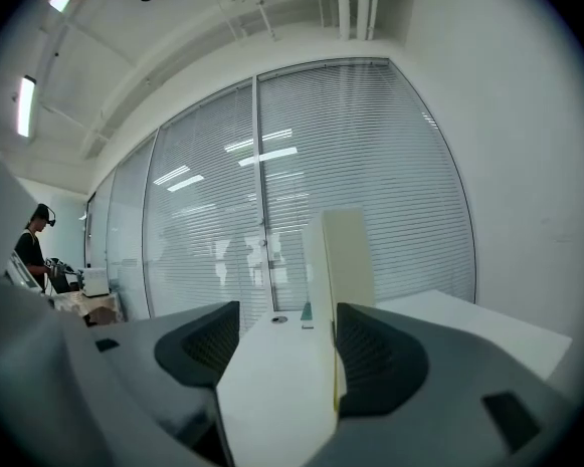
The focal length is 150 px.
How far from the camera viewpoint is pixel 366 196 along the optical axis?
2.183ft

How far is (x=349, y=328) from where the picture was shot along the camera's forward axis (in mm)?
83

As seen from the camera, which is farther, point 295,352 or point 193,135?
point 193,135

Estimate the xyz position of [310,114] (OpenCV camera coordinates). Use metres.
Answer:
(0.115, -0.702, 0.756)

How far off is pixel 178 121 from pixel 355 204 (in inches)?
67.76

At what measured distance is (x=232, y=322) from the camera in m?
0.08

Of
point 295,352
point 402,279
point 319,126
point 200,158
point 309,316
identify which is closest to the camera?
point 295,352

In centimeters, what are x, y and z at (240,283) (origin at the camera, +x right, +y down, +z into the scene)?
(-26.9, 26.9, 76.4)

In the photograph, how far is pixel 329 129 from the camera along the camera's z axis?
0.73 meters

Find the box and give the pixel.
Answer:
[344, 260]

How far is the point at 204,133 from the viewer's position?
0.92m

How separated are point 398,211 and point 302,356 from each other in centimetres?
69.1

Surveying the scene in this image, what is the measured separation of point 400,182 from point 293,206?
1.792ft

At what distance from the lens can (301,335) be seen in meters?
0.45

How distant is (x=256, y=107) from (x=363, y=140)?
0.72m

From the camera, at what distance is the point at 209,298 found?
0.81 metres

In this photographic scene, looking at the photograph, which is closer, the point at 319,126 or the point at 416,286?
the point at 416,286

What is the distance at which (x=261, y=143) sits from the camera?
80.0 cm
